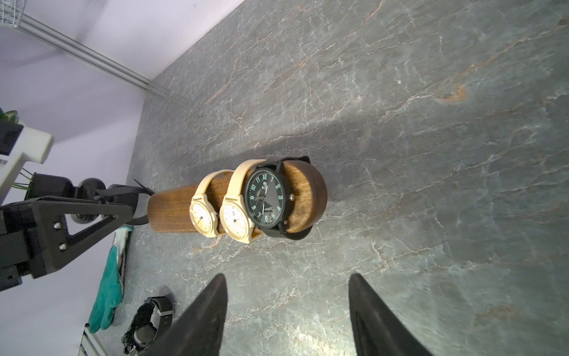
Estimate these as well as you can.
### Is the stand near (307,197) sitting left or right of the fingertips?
right

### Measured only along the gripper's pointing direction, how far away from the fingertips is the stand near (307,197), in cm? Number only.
5.0

